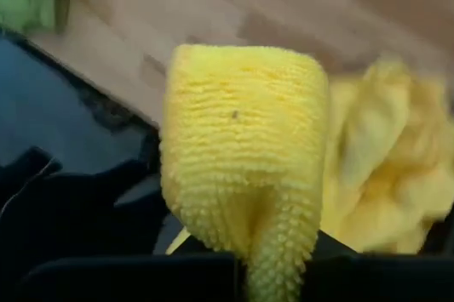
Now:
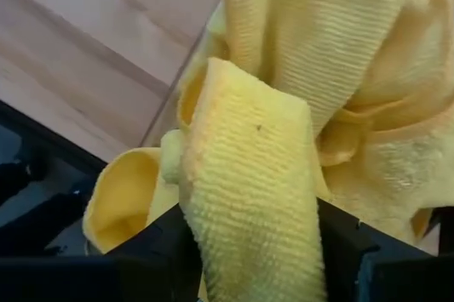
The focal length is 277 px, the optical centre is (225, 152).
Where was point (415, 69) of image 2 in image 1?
[413, 149]
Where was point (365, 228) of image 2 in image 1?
on the gripper
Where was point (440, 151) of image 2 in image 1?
[431, 190]
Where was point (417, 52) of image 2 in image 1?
[414, 141]
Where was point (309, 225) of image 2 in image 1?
moved
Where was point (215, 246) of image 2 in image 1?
moved
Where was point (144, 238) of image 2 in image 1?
on the gripper
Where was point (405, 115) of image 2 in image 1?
[411, 170]
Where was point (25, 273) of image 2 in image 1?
on the gripper
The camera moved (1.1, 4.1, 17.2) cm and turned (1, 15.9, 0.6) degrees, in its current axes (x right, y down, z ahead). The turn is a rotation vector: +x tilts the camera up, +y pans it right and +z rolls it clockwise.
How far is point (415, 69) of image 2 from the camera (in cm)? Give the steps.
In image 1: (413, 149)
Lens distortion: small
Without the rotation = (413, 149) rotated by (-1, -15.9, -0.6) degrees = (316, 153)
Disparity in x = 316 - 415 = -99 px
Pixels from centre = 316 - 225 = 91 px
Depth = (focal length · move right - pixels from centre · move ahead) / disparity = (277 · 1.1 - 91 · 17.2) / (-99) = (304.7 - 1565.2) / (-99) = -1260.5 / (-99) = 12.7 cm
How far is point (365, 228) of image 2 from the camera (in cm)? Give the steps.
In image 1: it moves with the camera, so can't triangulate
Depth by eye ≈ 7.1 cm
